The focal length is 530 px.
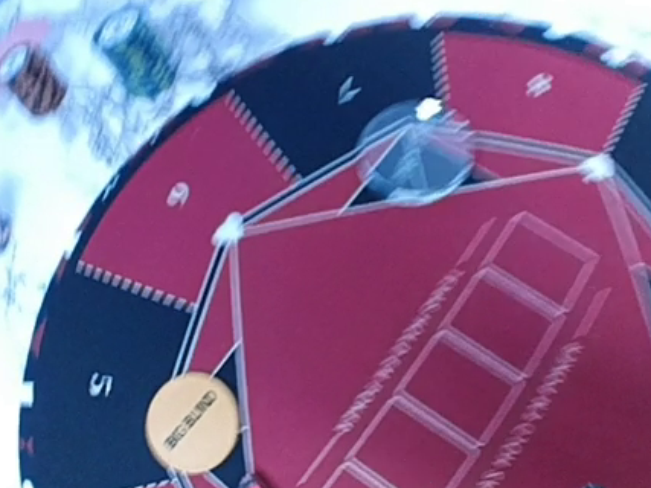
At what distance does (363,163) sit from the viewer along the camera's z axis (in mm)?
283

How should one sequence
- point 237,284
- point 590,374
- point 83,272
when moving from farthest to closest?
point 83,272, point 237,284, point 590,374

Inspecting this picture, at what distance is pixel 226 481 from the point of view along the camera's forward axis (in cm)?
22.7

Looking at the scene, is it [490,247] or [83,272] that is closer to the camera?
[490,247]

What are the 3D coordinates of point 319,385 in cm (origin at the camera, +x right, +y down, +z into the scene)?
(-0.3, 6.5, 24.0)

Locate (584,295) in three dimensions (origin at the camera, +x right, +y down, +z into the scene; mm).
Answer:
(125, 24, 233)

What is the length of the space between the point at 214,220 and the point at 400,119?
11.7 cm

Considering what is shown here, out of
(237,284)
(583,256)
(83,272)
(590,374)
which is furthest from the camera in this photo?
(83,272)

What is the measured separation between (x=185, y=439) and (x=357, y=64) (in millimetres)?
239

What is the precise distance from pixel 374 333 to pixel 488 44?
19.9 cm

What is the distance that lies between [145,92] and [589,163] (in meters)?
0.285

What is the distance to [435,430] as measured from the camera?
22.1 cm

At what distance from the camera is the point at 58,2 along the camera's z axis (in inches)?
17.21

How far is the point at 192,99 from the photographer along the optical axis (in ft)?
1.092

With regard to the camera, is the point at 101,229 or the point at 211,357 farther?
the point at 101,229

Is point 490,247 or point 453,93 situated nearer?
point 490,247

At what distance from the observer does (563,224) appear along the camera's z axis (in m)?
0.250

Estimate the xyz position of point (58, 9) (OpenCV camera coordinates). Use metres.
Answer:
(-0.259, -0.223, 0.429)

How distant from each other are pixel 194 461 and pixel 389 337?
0.111 m

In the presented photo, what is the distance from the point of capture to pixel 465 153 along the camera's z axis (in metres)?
0.271

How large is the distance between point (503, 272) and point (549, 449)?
0.088 m

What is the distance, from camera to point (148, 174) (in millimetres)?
312

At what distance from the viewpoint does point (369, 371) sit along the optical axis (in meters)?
0.238
